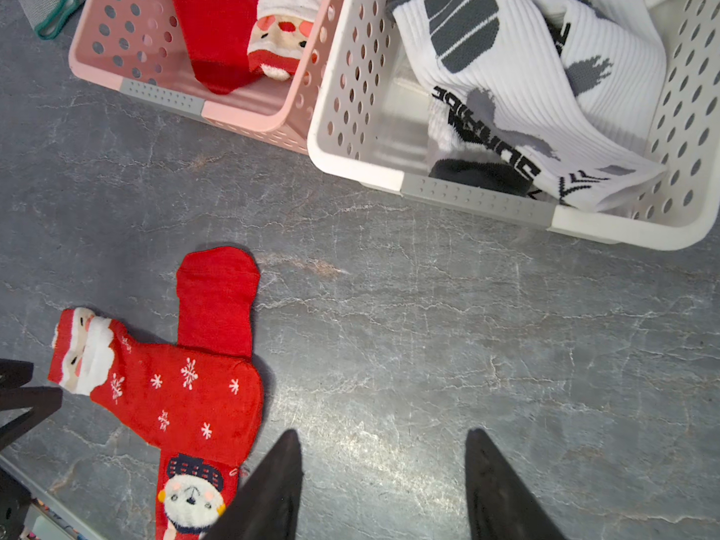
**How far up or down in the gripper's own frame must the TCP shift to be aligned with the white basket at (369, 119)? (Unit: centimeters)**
up: 6.4cm

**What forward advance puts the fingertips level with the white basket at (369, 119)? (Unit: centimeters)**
approximately 21.9cm

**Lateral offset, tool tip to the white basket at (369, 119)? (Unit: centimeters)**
left: 1.0cm

